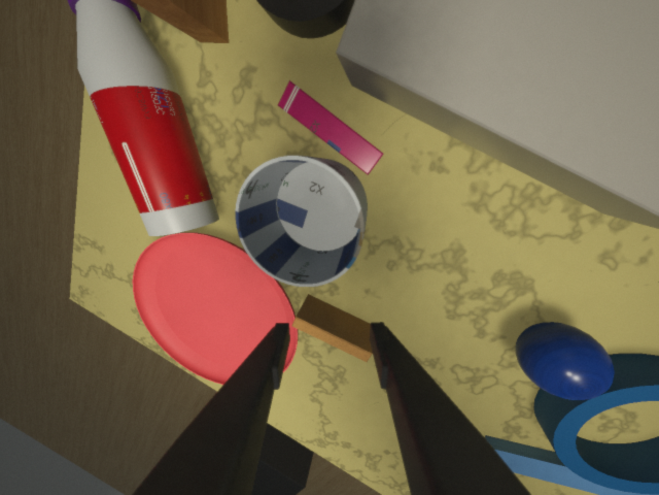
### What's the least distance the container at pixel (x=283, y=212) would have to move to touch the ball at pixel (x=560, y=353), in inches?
4.7

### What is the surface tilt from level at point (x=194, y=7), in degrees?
90

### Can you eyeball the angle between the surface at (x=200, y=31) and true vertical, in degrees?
0

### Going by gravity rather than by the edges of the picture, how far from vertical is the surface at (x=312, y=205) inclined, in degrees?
90

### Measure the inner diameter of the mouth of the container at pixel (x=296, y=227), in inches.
2.5

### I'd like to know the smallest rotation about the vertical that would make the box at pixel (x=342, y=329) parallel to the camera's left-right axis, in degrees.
22

